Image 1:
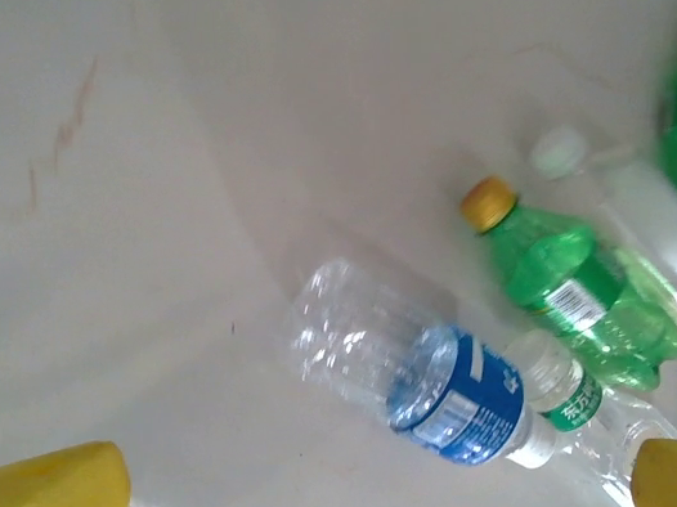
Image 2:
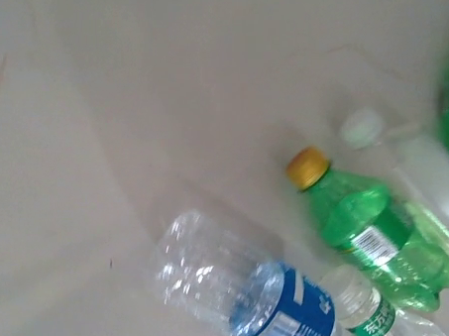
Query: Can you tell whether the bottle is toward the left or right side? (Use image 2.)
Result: right
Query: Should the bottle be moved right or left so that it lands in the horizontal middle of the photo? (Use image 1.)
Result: left
